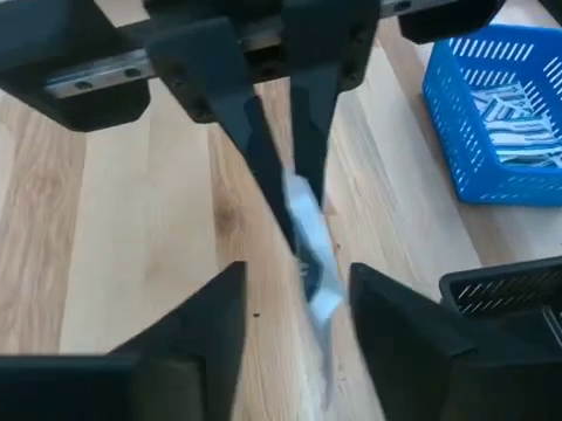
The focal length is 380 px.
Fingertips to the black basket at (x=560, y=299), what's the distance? 20.9 cm
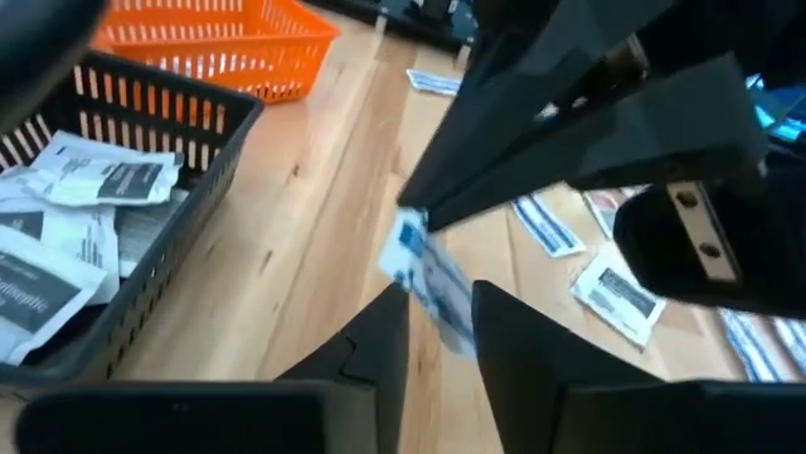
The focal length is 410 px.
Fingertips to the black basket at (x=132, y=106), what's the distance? 19.9 cm
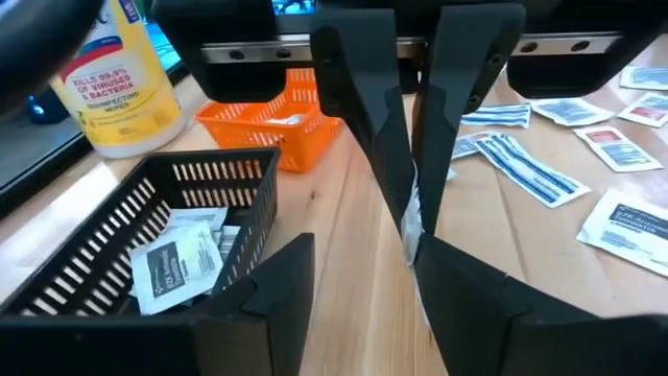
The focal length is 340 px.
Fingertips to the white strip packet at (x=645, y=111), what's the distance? 35.1 cm
